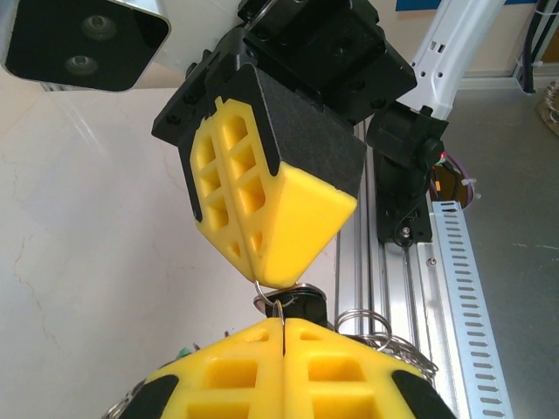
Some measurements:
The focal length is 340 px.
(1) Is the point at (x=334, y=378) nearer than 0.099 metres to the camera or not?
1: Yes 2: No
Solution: 1
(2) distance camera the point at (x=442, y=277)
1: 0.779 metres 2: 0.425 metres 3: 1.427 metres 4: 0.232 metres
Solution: 2
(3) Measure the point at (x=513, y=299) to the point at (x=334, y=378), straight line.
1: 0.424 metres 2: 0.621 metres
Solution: 1
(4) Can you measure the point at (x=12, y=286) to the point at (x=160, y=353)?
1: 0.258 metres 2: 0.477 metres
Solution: 1
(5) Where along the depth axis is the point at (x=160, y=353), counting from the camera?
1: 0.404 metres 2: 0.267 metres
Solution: 1
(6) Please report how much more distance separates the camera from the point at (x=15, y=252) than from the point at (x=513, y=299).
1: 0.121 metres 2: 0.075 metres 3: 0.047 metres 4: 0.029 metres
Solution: 1
